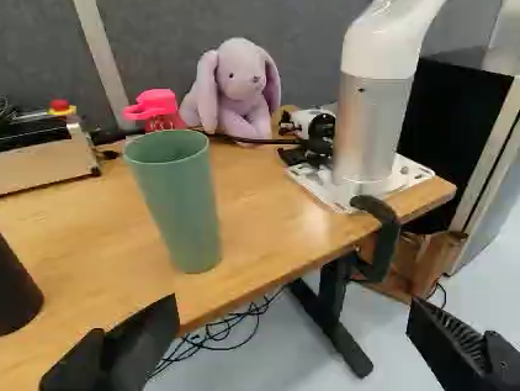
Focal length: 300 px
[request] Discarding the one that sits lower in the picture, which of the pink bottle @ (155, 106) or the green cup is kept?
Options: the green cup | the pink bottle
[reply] the pink bottle
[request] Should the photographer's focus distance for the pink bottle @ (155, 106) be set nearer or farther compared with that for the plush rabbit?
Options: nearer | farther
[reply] nearer
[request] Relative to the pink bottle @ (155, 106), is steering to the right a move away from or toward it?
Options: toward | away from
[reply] away from
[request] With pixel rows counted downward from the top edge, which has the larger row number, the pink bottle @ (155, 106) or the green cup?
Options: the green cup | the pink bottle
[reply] the green cup
